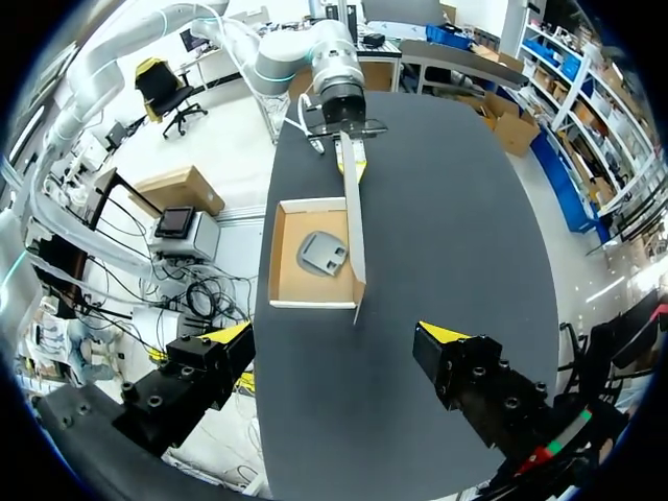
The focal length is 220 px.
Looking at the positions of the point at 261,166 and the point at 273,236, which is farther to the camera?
the point at 261,166

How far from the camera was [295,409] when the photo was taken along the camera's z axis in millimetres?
308

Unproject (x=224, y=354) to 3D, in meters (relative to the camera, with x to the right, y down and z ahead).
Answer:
(-0.045, 0.042, 0.074)

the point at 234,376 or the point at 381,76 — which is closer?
the point at 234,376

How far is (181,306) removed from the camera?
101.5cm

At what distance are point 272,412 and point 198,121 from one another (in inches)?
118.53

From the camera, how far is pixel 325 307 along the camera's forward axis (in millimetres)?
369

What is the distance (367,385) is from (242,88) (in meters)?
3.37

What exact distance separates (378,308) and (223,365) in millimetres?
323

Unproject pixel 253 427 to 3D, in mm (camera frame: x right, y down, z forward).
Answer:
(-468, 993, 875)

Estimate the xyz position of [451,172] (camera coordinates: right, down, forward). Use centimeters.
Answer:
(28.6, -19.5, 46.9)

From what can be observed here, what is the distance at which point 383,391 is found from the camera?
12.32 inches

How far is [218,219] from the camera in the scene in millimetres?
1307

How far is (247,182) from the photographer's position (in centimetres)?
147.1

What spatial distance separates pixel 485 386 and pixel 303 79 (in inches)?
67.58

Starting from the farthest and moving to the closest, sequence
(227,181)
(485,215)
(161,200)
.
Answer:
(227,181) → (161,200) → (485,215)

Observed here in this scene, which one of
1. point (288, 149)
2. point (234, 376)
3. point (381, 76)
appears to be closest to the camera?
point (234, 376)

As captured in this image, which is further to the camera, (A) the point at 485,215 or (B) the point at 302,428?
(A) the point at 485,215

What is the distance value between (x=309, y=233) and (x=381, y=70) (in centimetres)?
150.6

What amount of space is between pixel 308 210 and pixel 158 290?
4.063 feet

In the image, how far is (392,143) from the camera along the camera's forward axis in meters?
0.51

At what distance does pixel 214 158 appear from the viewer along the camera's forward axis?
164.5cm

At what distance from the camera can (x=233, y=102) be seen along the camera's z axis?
2044 millimetres
